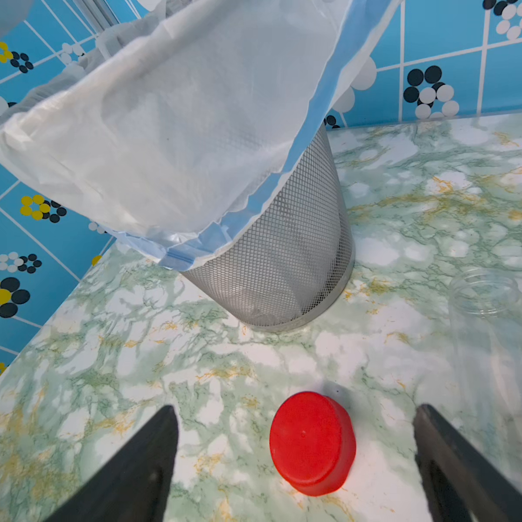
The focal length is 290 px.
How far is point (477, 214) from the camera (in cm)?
33.8
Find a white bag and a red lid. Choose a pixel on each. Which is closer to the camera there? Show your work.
White bag: at (165, 147), depth ≈ 15.1 cm
Red lid: at (311, 437), depth ≈ 23.6 cm
Comparison: 15.1 < 23.6
Closer: white bag
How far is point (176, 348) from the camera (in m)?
0.384
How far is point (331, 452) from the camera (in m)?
0.225
